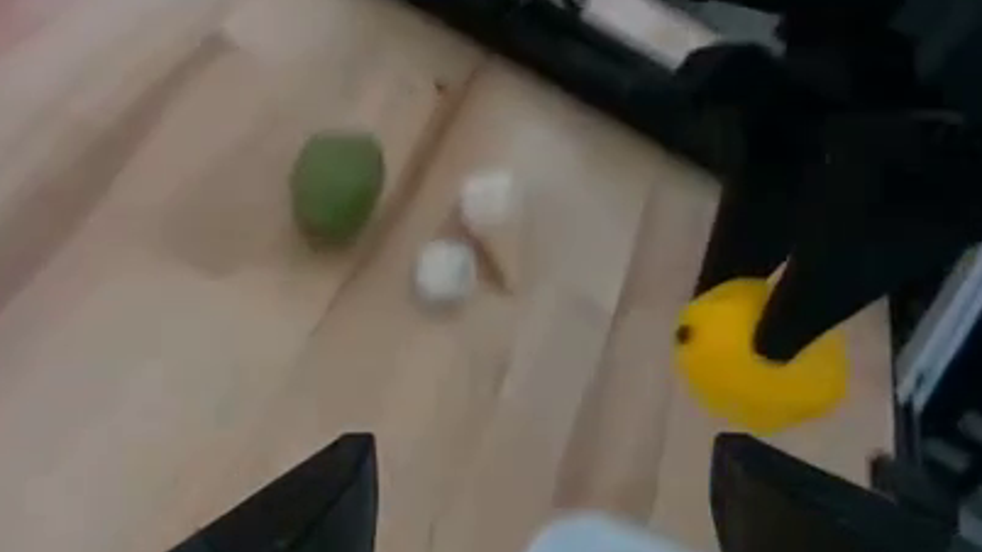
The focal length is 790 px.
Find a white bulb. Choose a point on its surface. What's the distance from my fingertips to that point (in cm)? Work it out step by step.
Where the fingertips would meet: at (552, 476), depth: about 11.0 cm
White bulb: at (450, 267), depth: about 39.2 cm
Ahead = object depth - fingertip depth = 39.2 - 11.0 = 28.2 cm
Right of the fingertips: about -2.4 cm
Down from the fingertips: about -5.4 cm
Straight-line distance = sqrt(ahead^2 + right^2 + down^2) = sqrt(28.2^2 + (-2.4)^2 + (-5.4)^2) = 28.8 cm
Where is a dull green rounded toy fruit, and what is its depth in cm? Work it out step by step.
Position in the image: (340, 167)
Opposite edges: (338, 133), (338, 243)
Size in the image = 243 - 133 = 110 px
Physical size: about 5.3 cm
Depth = focal length * physical size / size in the image = 790 * 5.3 / 110 = 38.1 cm
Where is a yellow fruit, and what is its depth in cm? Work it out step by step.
Position in the image: (770, 394)
Opposite edges: (684, 310), (832, 409)
Size in the image = sqrt((832 - 684)^2 + (409 - 310)^2) = 178 px
Physical size: about 5.7 cm
Depth = focal length * physical size / size in the image = 790 * 5.7 / 178 = 25.3 cm
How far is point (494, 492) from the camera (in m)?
0.358
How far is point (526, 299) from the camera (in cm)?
42.9
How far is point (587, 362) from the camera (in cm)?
42.1
